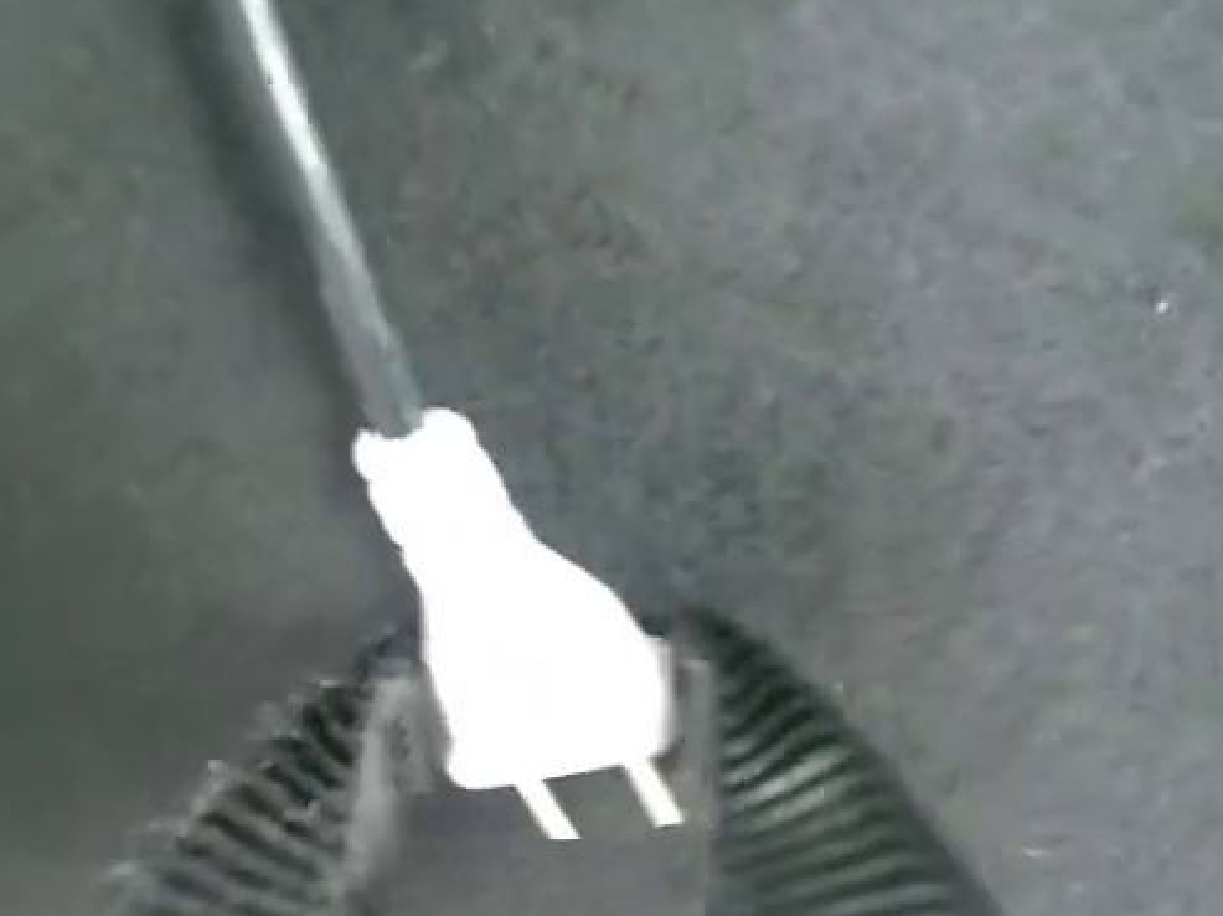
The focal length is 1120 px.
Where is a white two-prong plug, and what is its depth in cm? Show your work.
Pixel: (499, 597)
Endpoints: (421, 656), (616, 597)
Apparent size = sqrt((616 - 421)^2 + (656 - 597)^2) = 204 px
Real size: about 2.1 cm
Distance from the camera = focal length * real size / apparent size = 1120 * 2.1 / 204 = 11.5 cm
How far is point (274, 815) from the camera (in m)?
0.095
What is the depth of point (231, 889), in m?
0.088
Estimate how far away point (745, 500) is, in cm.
11.5
